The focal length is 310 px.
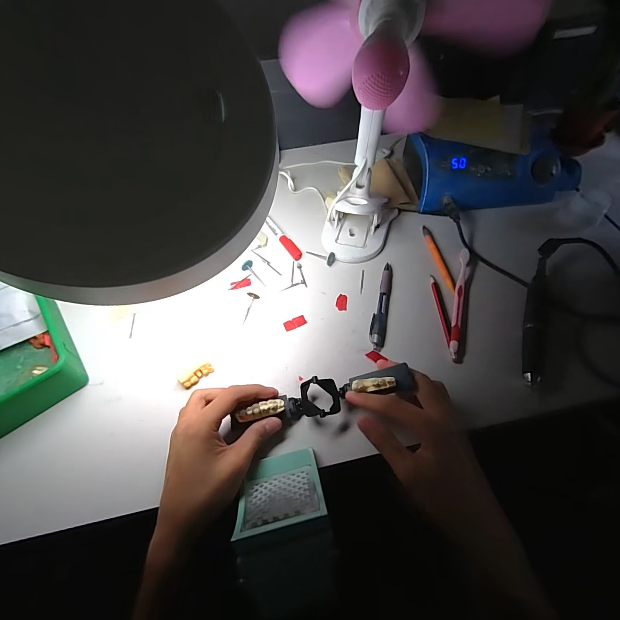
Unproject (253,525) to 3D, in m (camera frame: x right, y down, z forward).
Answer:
(-0.045, 0.174, 0.251)

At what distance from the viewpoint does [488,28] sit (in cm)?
33.6

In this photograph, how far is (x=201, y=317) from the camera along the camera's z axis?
0.42 meters

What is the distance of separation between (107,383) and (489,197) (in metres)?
0.61

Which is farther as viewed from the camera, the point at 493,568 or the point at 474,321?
the point at 474,321

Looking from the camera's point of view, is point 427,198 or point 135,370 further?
point 427,198

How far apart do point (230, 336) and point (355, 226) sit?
256 millimetres

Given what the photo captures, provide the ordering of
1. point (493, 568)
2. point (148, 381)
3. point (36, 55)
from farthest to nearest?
1. point (148, 381)
2. point (493, 568)
3. point (36, 55)

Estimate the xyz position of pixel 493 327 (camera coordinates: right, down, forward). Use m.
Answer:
(0.234, 0.022, 0.400)

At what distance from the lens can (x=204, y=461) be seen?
10.74 inches

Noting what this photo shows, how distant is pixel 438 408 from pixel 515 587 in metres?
0.15

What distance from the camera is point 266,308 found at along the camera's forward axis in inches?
16.74

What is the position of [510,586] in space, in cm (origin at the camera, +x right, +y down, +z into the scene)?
(17.1, 23.6, 26.7)

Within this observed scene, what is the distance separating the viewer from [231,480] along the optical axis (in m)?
0.28

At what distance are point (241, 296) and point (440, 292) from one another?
27.6cm

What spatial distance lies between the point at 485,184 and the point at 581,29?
0.33 m

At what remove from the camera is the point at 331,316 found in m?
0.42

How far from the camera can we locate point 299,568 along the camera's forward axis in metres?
0.35

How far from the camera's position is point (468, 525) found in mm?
260

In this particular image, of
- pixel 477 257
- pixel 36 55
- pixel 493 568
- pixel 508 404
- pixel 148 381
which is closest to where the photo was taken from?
pixel 36 55

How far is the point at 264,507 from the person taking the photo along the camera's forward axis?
270mm

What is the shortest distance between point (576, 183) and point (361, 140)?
394 millimetres

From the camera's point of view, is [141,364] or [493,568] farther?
[141,364]
